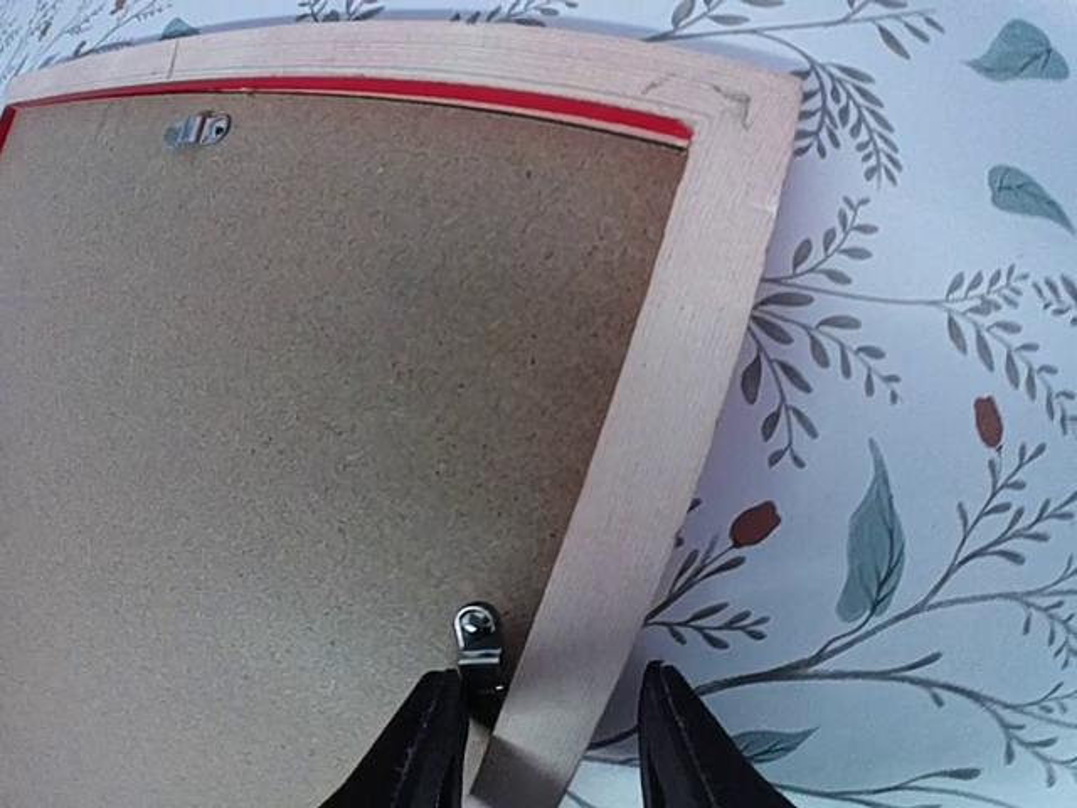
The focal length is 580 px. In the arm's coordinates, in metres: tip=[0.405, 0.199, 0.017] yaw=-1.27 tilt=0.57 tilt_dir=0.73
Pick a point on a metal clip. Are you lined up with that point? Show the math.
Metal clip: pixel (477, 623)
Where the gripper would land: (549, 695)
Error right in the picture ≈ -0.014 m
Error up in the picture ≈ 0.013 m
Picture right, in the arm's axes = (cos(yaw), sin(yaw)) = (cos(-1.27), sin(-1.27)) = (0.296, -0.955)
Picture up, in the arm's axes = (-sin(yaw), cos(yaw)) = (0.955, 0.296)
Move = error right * picture right + error up * picture up = -0.014 * (0.296, -0.955) + 0.013 * (0.955, 0.296) = (0.008, 0.017) m
Goal = tip + move = (0.405, 0.199) + (0.008, 0.017) = (0.413, 0.216) m
Length of the move = sqrt(0.008^2 + 0.017^2) = 0.019 m
Lined up (within 0.02 m)? 0.019 < 0.02, so yes
